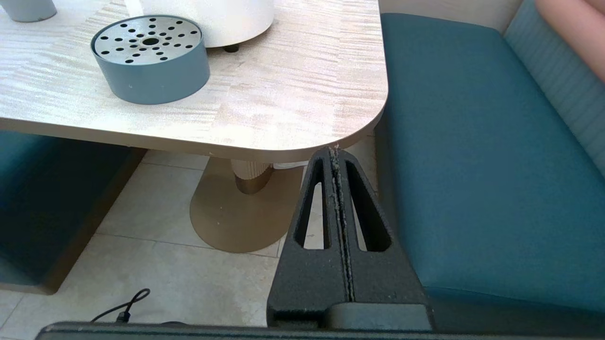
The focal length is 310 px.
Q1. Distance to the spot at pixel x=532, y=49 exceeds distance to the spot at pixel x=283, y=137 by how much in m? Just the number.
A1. 0.719

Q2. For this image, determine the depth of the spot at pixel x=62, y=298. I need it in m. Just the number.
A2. 0.909

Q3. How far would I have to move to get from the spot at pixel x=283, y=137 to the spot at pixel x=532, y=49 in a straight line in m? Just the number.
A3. 1.157

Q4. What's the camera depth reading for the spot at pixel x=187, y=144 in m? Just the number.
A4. 0.301

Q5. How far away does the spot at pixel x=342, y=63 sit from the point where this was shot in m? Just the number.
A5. 0.394

